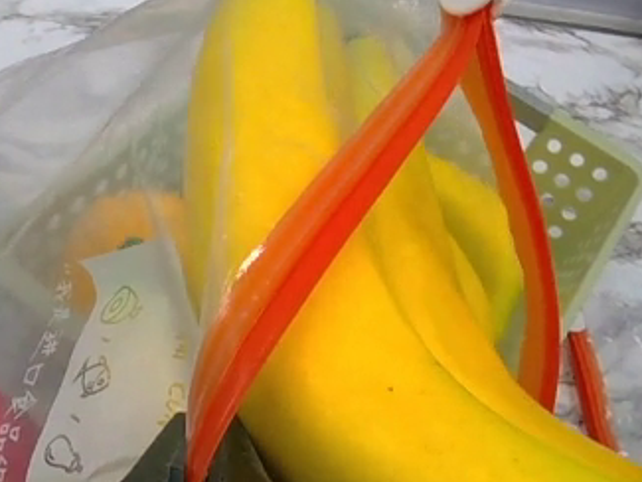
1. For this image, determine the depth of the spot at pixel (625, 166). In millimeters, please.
Roughly 439 millimeters
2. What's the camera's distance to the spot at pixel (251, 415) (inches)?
Roughly 5.1 inches
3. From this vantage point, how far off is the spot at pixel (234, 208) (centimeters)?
Roughly 14.2 centimeters
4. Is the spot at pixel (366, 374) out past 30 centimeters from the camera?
No
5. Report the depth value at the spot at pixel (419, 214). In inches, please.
Roughly 6.7 inches
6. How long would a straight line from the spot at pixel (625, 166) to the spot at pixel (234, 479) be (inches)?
Roughly 15.2 inches
